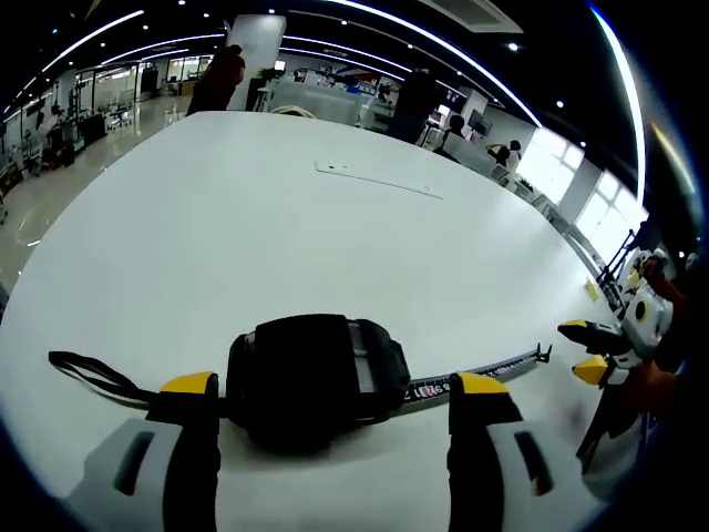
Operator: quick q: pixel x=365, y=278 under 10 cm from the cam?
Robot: No.
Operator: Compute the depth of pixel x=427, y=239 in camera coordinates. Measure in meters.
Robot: Pixel x=427, y=239 sits about 0.321 m away.
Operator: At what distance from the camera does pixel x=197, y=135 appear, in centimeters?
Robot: 41.5 cm.
